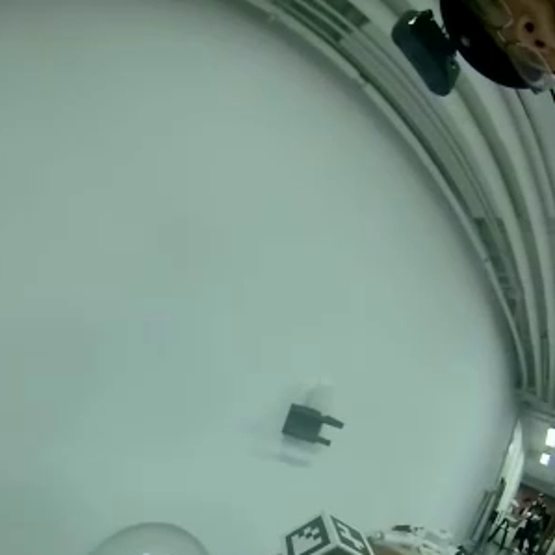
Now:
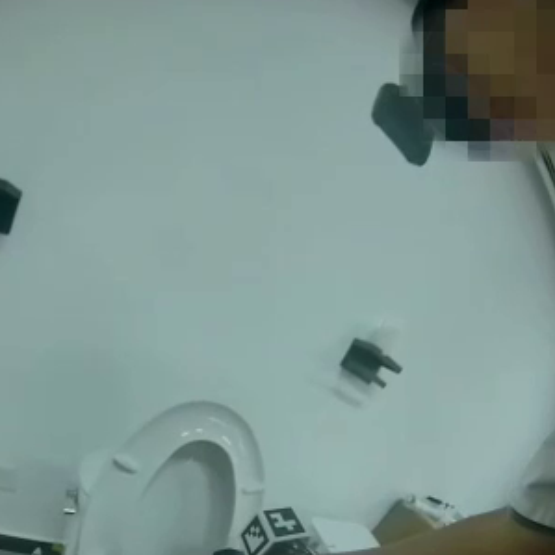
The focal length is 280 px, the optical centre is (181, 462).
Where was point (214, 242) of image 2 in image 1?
[135, 336]
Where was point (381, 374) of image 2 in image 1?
[323, 432]
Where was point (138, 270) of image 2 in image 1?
[60, 376]
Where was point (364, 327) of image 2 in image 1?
[299, 389]
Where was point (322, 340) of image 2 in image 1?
[259, 413]
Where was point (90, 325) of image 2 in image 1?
[18, 439]
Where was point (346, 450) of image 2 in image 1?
[303, 508]
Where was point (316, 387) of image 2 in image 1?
[259, 456]
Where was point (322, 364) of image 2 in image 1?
[261, 434]
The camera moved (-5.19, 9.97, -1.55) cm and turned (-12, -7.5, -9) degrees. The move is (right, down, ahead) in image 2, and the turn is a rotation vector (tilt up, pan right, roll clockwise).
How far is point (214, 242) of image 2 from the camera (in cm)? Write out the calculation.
Same point in image 1: (135, 336)
Lens distortion: too large to triangulate
Depth by eye ≈ 55.9 cm
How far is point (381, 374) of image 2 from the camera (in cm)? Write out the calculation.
Same point in image 1: (323, 432)
Lens distortion: too large to triangulate
Depth by eye ≈ 83.8 cm
